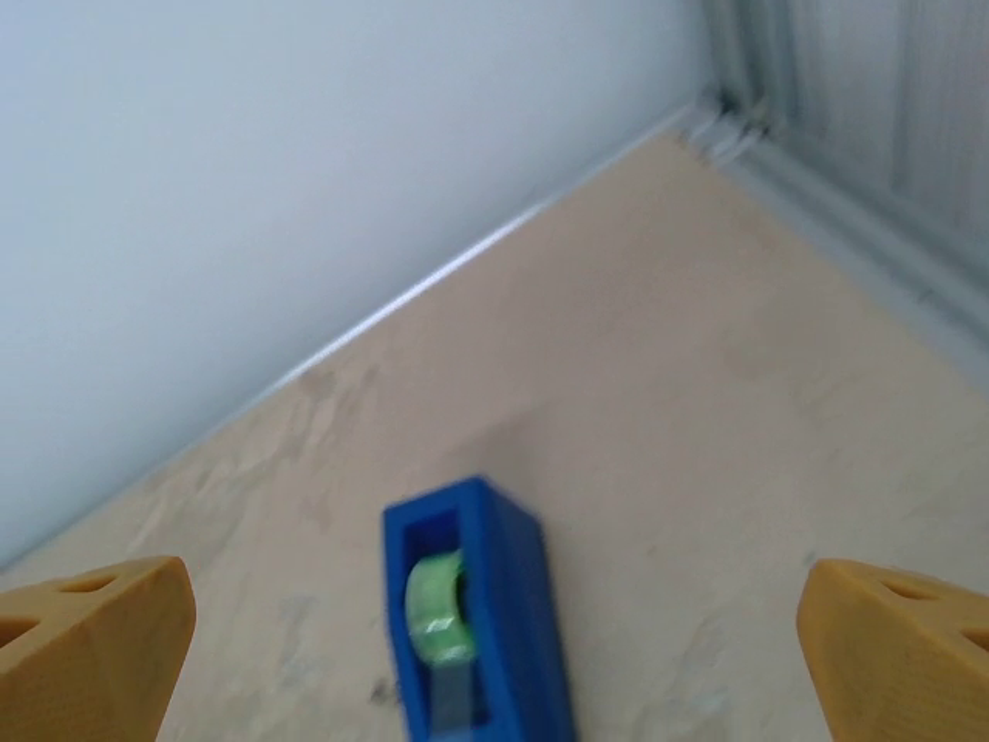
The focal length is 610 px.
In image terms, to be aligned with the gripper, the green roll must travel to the right.
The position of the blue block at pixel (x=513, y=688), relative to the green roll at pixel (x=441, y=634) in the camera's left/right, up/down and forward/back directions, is 29 millimeters to the right, 19 millimeters down and 5 millimeters back.
